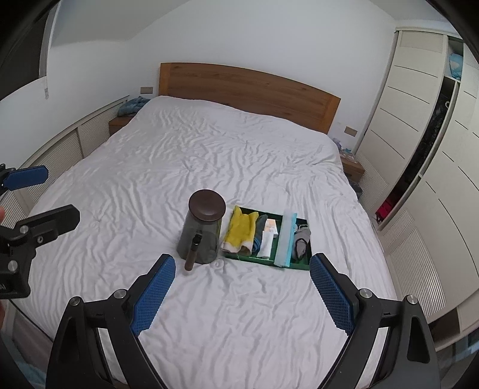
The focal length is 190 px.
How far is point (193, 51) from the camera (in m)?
1.28
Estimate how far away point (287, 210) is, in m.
0.74
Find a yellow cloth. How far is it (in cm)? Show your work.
Position in the image: (241, 229)
Opposite edges: (228, 227), (254, 233)
Size in the image = √((254 − 228)² + (233 − 227)²) = 27 px
Real size ≈ 8.9 cm
Distance from the camera = focal length × real size / size in the image = 190 × 8.9 / 27 = 62.6 cm
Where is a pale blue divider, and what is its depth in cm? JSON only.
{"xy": [286, 238], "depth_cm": 63.3}
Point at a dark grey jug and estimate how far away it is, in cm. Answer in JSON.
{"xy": [201, 233], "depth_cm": 43.4}
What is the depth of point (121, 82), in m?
1.34
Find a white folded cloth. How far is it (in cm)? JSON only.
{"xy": [266, 244], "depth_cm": 60.5}
